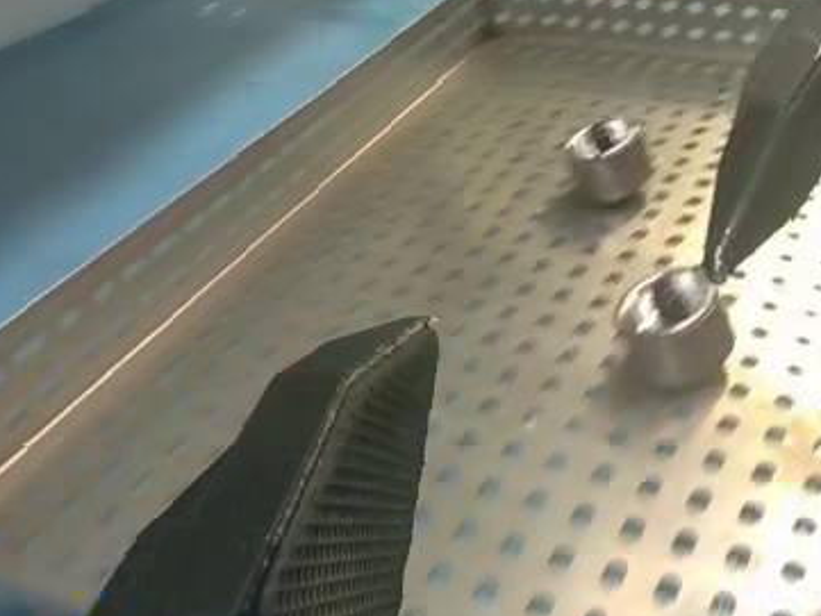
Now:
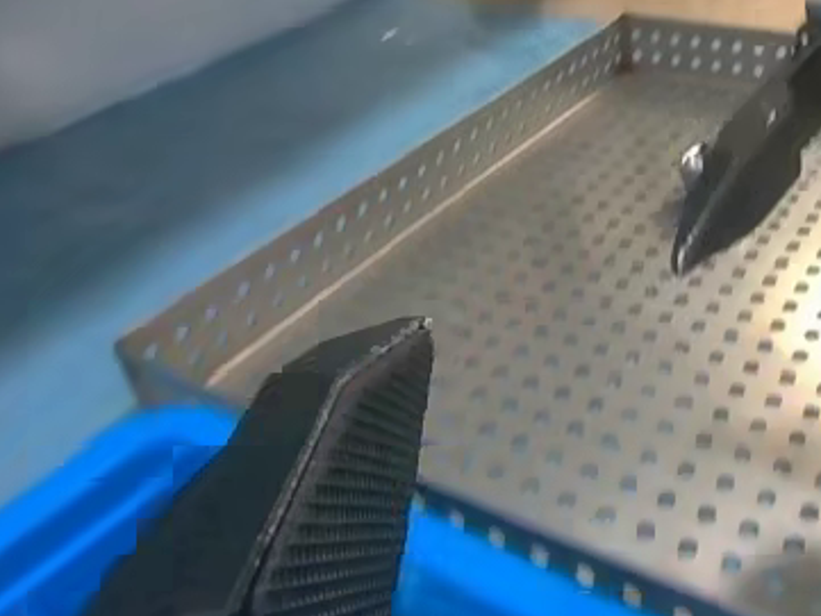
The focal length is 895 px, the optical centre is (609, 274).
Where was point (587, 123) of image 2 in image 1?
[451, 104]
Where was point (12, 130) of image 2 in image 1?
out of view
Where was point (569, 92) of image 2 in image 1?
[429, 64]
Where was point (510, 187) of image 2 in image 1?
[371, 185]
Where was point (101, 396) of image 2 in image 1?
out of view
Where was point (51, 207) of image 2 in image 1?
out of view
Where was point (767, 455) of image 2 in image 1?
[721, 512]
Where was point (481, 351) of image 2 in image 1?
hidden
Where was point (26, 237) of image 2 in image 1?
out of view
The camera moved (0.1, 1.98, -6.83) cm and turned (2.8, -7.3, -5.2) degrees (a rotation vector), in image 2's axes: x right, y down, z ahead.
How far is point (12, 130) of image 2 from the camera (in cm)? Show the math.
Match in image 1: out of view, so can't triangulate
Estimated depth ≈ 55.6 cm
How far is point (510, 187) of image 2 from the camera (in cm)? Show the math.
Match in image 1: (371, 185)
Lens distortion: small
Corrected for the turn = (371, 185) rotated by (-2.8, 7.3, 5.2) degrees = (497, 215)
Parallax in y = 215 - 187 = 28 px
Pixels from centre = 215 - 274 = -59 px
Depth = (focal length * move down - pixels from centre * move ahead) / parallax = (895 * 1.98 - (-59) * (-6.83)) / 28 = (1772.1 - 402.97) / 28 = 1369.13 / 28 = 48.9 cm
